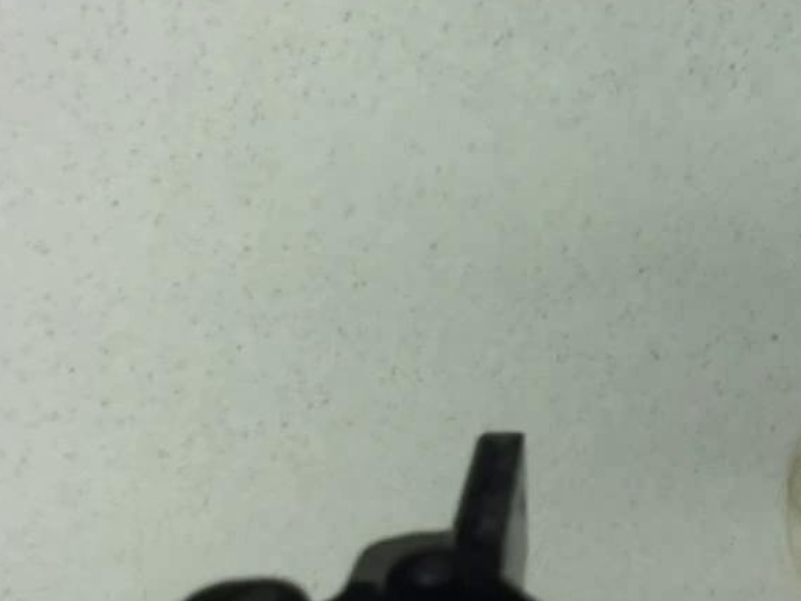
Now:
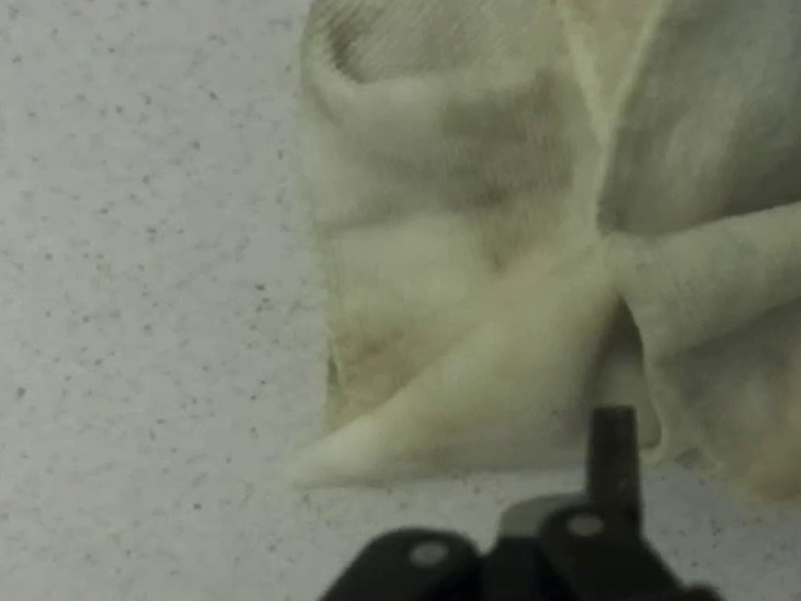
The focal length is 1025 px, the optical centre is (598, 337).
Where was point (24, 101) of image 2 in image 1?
[641, 543]
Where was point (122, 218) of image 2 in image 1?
[696, 589]
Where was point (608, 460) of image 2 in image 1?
on the gripper
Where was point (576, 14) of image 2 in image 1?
out of view
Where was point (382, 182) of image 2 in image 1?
out of view
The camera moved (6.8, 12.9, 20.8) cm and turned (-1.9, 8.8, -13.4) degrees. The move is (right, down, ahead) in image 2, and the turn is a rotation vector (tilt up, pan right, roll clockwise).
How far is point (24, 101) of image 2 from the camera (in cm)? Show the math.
In image 1: (641, 543)
Lens distortion: small
Without the rotation = (641, 543) rotated by (1.9, -8.8, 13.4) degrees = (439, 496)
Parallax in x = 439 - 24 = 415 px
Pixels from centre = 439 - 598 = -159 px
Depth = (focal length · move right - pixels from centre · move ahead) / parallax = (1025 · 6.8 - (-159) · 20.8) / 415 = (6970 - (-3307.2)) / 415 = 10277.2 / 415 = 24.8 cm
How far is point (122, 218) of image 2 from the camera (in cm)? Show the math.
In image 1: (696, 589)
Lens distortion: small
Without the rotation = (696, 589) rotated by (1.9, -8.8, 13.4) degrees = (483, 551)
Parallax in x = 483 - 122 = 361 px
Pixels from centre = 483 - 598 = -115 px
Depth = (focal length · move right - pixels from centre · move ahead) / parallax = (1025 · 6.8 - (-115) · 20.8) / 361 = (6970 - (-2392)) / 361 = 9362 / 361 = 25.9 cm
